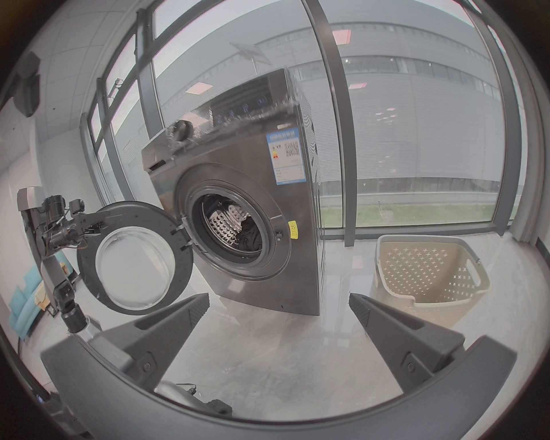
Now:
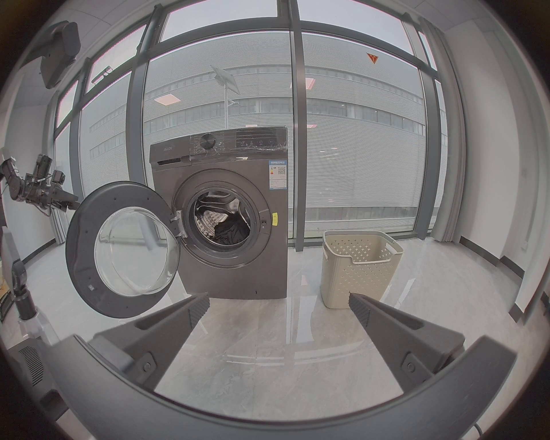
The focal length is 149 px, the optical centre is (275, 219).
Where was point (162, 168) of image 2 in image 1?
[155, 174]
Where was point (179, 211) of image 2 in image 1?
[184, 218]
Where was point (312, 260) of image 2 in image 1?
[364, 260]
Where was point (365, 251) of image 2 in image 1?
[437, 265]
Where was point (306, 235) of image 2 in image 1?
[358, 222]
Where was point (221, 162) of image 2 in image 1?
[203, 154]
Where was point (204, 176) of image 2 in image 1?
[194, 176]
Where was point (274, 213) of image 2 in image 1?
[291, 222]
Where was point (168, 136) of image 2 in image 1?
hidden
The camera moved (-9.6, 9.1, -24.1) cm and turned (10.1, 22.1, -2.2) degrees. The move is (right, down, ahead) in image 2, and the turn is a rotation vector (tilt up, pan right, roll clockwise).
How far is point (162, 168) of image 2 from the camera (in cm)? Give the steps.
In image 1: (155, 174)
Lens distortion: too large to triangulate
Depth by eye: about 50.6 cm
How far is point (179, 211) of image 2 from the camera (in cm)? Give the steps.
In image 1: (184, 218)
Lens distortion: too large to triangulate
Depth by eye: about 58.0 cm
